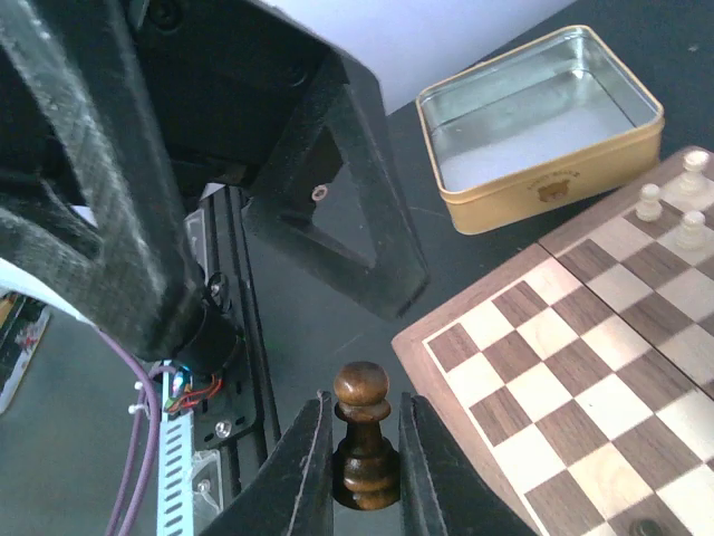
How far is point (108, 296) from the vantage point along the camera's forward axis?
0.219ft

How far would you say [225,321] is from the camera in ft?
1.456

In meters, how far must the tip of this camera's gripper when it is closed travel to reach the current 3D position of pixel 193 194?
0.091

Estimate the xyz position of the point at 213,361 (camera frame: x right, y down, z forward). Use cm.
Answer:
(-13.5, 9.0, 42.5)

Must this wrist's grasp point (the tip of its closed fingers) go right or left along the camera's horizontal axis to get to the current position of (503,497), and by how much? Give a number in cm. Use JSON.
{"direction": "right", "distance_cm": 8.8}

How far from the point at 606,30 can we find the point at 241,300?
52.4cm

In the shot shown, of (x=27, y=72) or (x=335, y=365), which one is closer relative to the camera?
(x=27, y=72)

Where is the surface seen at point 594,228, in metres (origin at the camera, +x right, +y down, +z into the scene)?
(0.186, -0.031, 0.334)

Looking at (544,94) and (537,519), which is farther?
(544,94)

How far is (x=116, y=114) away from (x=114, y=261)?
21 millimetres

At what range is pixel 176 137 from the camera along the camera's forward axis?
0.122 m

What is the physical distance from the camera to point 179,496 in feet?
1.266

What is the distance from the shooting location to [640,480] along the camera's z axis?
0.235 m

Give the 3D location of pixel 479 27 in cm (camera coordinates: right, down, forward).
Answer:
(18.2, -34.7, 62.1)

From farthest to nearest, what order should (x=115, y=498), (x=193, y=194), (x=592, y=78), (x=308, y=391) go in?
(x=592, y=78) → (x=115, y=498) → (x=308, y=391) → (x=193, y=194)

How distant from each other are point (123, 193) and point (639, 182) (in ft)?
1.261

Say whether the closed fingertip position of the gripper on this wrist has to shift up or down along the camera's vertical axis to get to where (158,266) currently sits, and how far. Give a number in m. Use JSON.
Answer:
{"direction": "up", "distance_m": 0.034}

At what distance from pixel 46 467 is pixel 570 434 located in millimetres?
546

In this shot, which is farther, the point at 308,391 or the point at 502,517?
the point at 308,391

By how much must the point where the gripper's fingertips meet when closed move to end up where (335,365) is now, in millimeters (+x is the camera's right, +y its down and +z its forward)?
(-18, 54, 302)

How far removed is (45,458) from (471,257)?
0.529m

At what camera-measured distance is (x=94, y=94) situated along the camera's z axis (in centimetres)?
6.1

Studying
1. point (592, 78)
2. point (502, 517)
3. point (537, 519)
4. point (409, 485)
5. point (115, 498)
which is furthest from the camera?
point (592, 78)

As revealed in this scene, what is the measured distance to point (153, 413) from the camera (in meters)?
0.447

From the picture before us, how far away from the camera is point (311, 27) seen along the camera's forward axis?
1.842 feet

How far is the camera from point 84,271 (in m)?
0.070

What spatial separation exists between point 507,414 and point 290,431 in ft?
0.814
